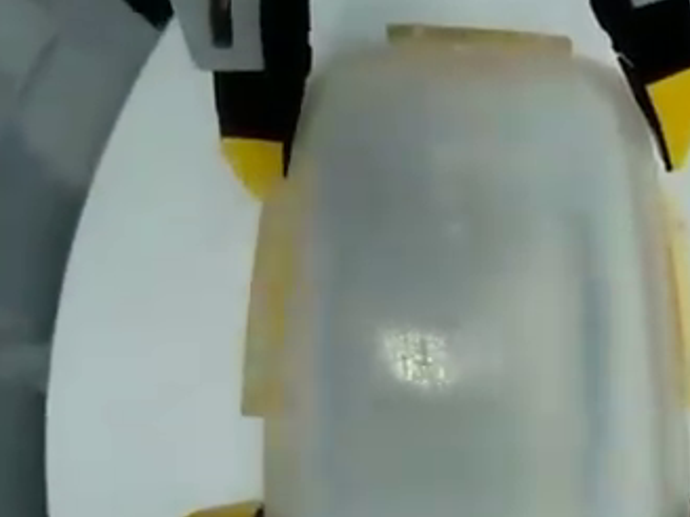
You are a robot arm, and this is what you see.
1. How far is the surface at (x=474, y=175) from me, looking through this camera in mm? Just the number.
158
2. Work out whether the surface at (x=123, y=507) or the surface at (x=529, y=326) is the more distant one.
surface at (x=123, y=507)
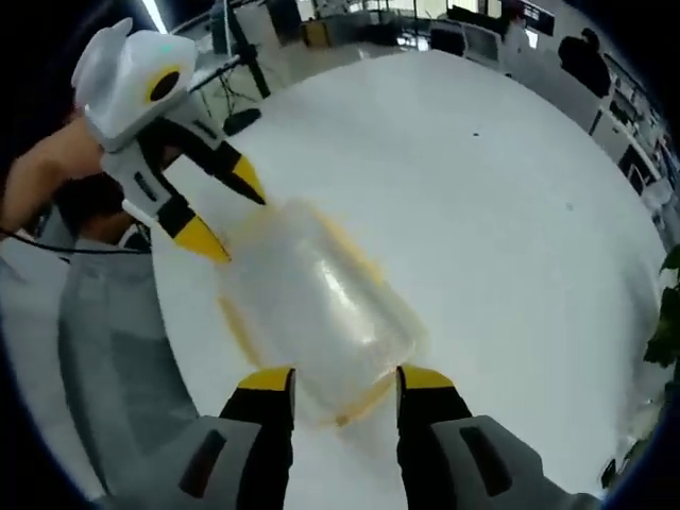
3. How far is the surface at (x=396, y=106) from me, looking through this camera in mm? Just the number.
362
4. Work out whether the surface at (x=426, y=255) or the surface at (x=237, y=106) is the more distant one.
surface at (x=237, y=106)
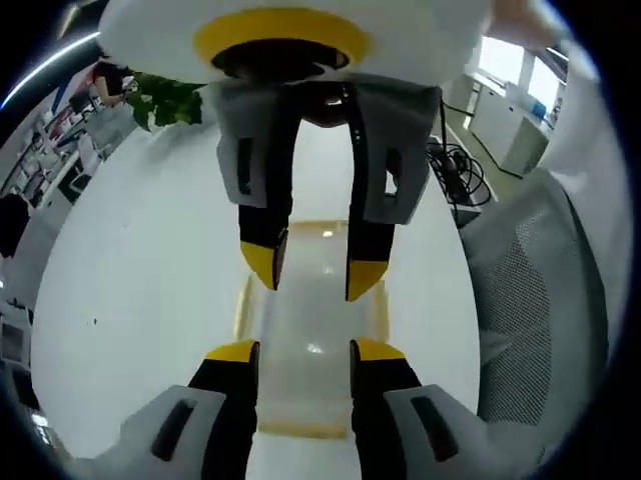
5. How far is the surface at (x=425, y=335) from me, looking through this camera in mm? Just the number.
196
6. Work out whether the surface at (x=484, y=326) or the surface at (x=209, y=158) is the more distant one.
surface at (x=209, y=158)
